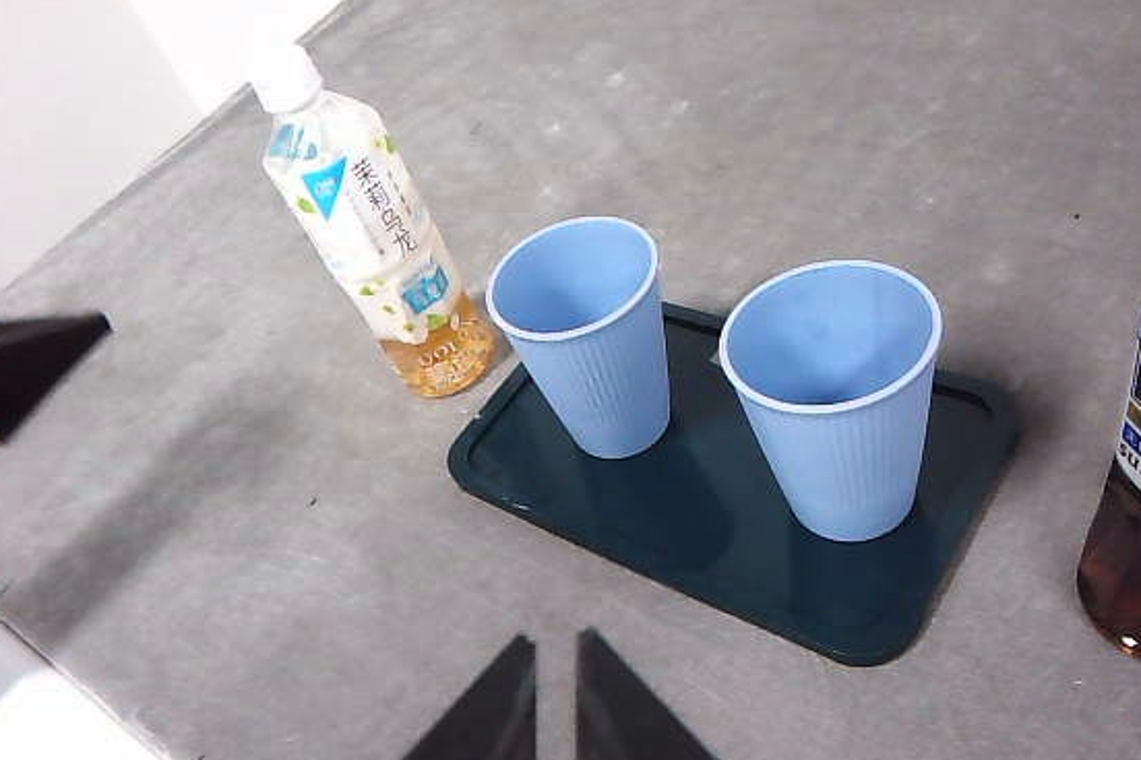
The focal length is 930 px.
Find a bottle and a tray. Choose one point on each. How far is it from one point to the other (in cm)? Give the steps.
Bottle: at (335, 166), depth ≈ 42.9 cm
Tray: at (689, 515), depth ≈ 45.4 cm
Offset in the image plane ≈ 23.3 cm
Depth offset = 45.4 − 42.9 = 2.5 cm
Straight-line distance = √(offset in the image plane² + depth offset²) = √(23.3² + 2.5²) = 23.4 cm
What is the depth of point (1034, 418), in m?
0.434
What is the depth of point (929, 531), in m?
0.409
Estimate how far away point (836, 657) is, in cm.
38.8
